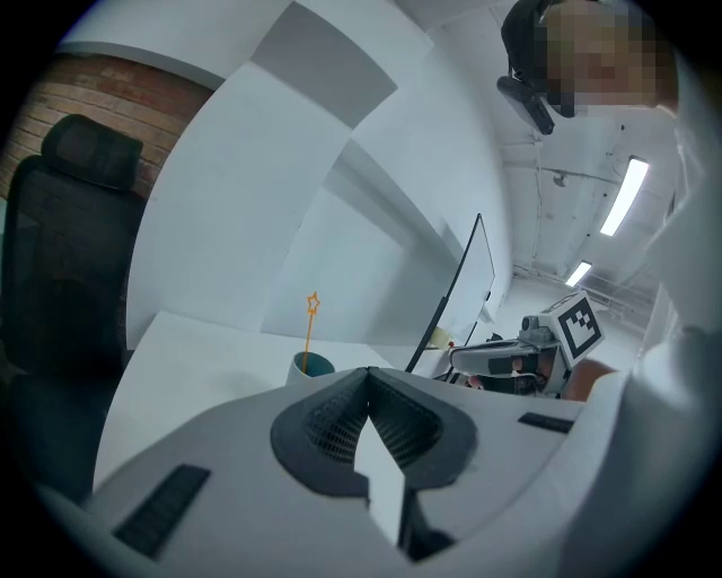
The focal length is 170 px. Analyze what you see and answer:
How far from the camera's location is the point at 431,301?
146.6 cm

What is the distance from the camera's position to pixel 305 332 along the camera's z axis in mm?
795

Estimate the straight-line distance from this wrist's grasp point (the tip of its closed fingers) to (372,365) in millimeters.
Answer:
588

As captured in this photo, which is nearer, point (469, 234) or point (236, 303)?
point (236, 303)

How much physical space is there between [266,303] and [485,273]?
1.67m

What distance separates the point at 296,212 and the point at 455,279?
34.29 inches

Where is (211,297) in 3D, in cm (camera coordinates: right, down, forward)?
(-41.2, 2.8, 37.2)

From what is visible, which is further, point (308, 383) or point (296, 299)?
point (296, 299)

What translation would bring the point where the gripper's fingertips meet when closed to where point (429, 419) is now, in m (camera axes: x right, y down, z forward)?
(0.020, 0.003, -0.050)

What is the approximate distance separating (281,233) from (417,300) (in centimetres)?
113.1

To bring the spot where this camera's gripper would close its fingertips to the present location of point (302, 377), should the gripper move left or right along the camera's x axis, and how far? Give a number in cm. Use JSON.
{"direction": "left", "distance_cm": 10.3}

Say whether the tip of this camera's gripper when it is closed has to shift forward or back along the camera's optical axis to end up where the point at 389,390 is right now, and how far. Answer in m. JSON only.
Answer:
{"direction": "back", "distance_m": 0.024}

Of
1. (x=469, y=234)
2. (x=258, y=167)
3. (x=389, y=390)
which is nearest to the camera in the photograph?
(x=389, y=390)

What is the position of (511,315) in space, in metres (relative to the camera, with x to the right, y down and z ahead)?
(3.844, 0.736, 3.583)

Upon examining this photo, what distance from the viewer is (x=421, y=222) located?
0.91 m

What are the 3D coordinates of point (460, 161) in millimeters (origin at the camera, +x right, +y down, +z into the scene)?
(653, -843, 900)

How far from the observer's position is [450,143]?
789 millimetres

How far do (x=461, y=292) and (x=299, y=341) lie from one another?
1006 millimetres

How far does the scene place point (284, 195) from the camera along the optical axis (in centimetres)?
41.1

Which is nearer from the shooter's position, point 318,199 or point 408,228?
point 318,199

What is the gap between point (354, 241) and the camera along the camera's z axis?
2.632 feet

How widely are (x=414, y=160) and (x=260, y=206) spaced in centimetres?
69.2

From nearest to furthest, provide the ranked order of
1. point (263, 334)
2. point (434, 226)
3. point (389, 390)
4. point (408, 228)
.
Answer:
point (389, 390)
point (263, 334)
point (434, 226)
point (408, 228)

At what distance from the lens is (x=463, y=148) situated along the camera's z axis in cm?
87.9

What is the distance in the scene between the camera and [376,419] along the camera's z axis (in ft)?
0.31

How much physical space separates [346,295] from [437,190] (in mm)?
761

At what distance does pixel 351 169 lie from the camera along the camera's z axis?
2.190 ft
